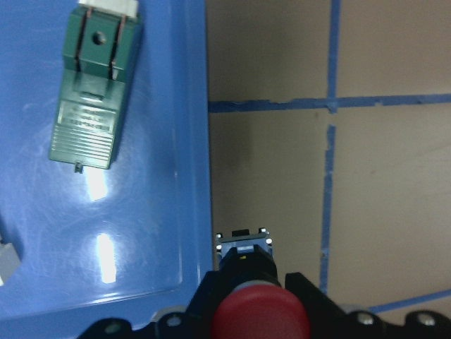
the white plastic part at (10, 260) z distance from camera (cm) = 25.9
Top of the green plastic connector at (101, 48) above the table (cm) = 4.8
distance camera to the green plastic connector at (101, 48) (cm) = 21.6
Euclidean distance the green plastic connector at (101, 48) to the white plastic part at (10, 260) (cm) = 18.2
